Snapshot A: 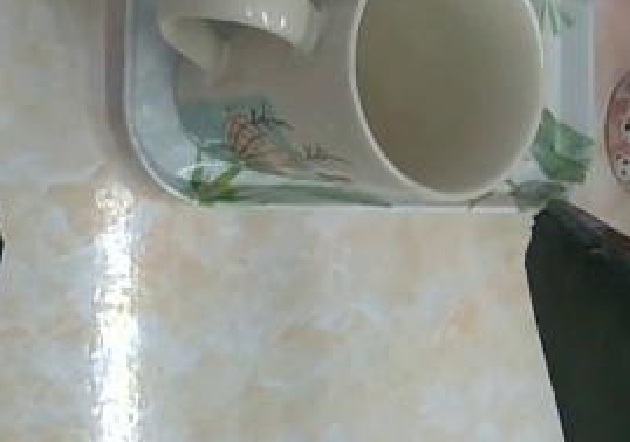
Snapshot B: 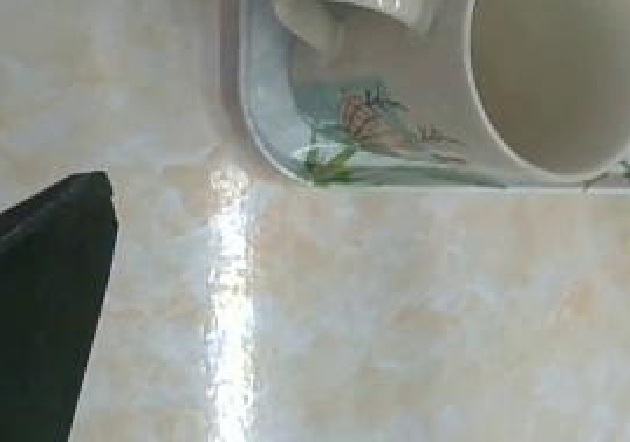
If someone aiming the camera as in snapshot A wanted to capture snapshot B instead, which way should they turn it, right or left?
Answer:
left
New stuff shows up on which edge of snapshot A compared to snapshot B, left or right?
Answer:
right
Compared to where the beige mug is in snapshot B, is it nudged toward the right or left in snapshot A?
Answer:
left
